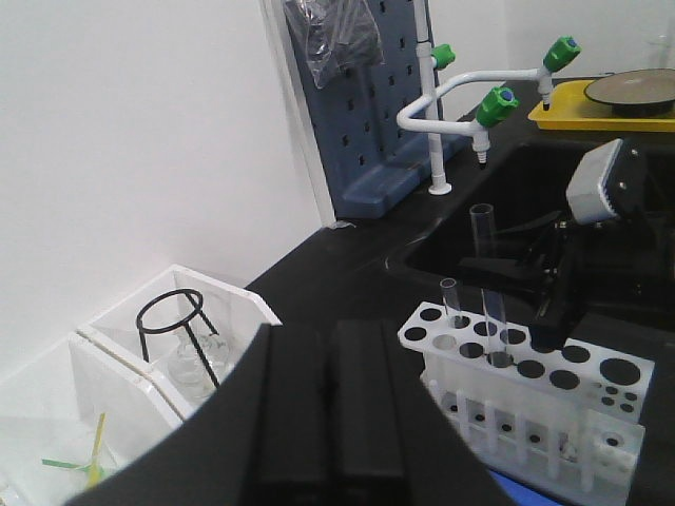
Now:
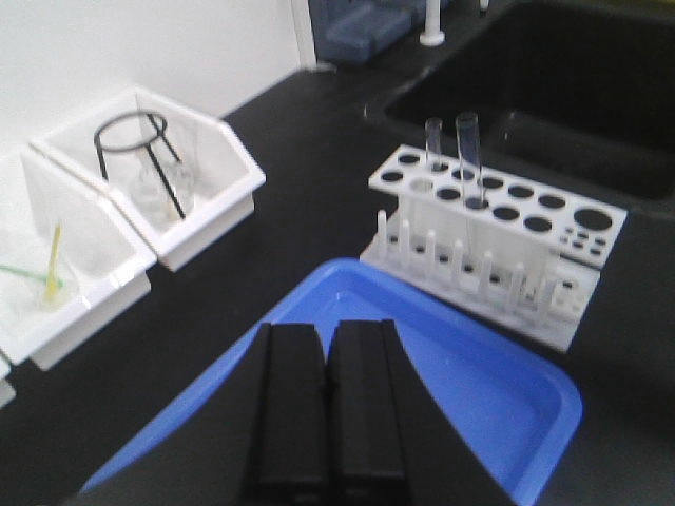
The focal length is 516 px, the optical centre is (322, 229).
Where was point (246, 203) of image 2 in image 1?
hidden
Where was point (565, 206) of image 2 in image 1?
[590, 359]
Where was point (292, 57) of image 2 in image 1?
[314, 219]
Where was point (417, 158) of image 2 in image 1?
[438, 313]
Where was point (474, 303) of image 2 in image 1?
[516, 466]
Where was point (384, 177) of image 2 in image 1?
[408, 336]
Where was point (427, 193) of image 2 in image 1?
[451, 350]
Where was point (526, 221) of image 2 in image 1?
[553, 376]
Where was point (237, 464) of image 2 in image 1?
on the gripper
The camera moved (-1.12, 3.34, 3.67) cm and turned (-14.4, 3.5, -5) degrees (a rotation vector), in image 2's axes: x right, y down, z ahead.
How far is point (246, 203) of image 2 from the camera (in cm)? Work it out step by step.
Match in image 1: hidden, so can't triangulate
Estimated depth ≈ 63.7 cm
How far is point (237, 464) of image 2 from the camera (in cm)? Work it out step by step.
Match in image 1: it moves with the camera, so can't triangulate
Estimated depth ≈ 7.0 cm
